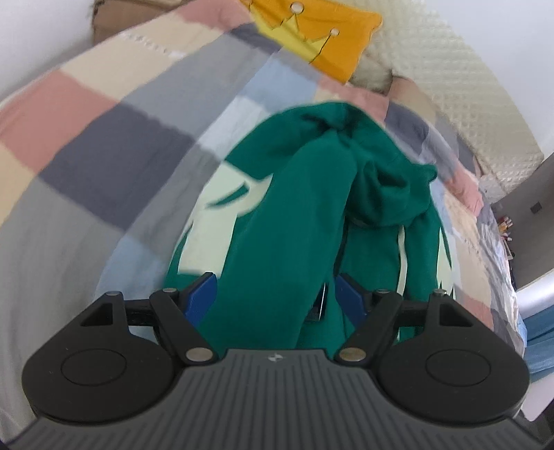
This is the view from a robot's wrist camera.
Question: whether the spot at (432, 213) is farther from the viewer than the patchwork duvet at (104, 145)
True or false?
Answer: True.

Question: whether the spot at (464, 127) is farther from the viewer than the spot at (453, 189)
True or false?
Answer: True.

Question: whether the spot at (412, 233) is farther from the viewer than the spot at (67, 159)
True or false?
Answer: True.

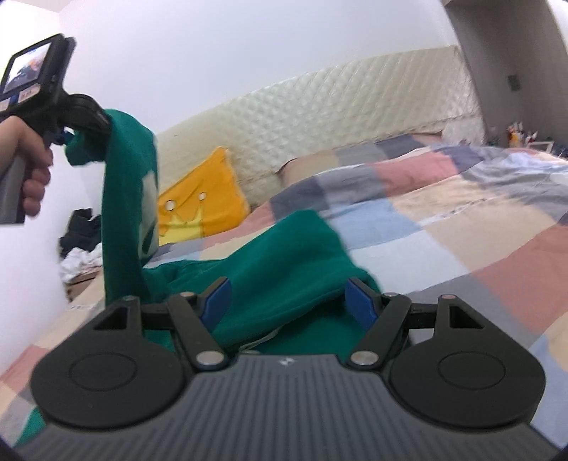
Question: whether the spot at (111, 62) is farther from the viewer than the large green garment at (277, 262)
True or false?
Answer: True.

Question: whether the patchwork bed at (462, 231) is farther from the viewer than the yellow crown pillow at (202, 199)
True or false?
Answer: False.

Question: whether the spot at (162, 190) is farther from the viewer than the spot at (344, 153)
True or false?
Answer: True.

